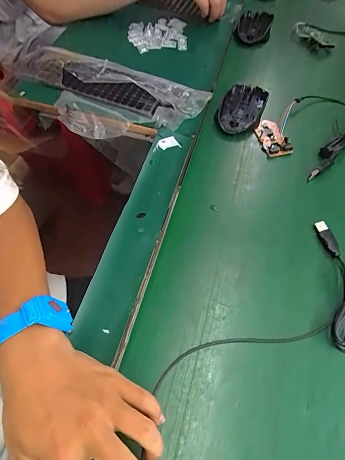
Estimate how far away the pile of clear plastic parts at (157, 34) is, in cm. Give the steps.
Edges: (128, 41), (186, 37)
True size: about 10.7 cm
Apparent size = sqrt((186 - 128)^2 + (41 - 37)^2) = 58 px
Focal length: about 320 px
Distance from the camera = focal length * true size / apparent size = 320 * 10.7 / 58 = 59.0 cm
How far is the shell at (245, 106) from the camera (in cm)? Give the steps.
Edges: (251, 86), (229, 134)
True size: about 8.1 cm
Apparent size = sqrt((251 - 229)^2 + (134 - 86)^2) = 53 px
Distance from the camera = focal length * true size / apparent size = 320 * 8.1 / 53 = 48.9 cm
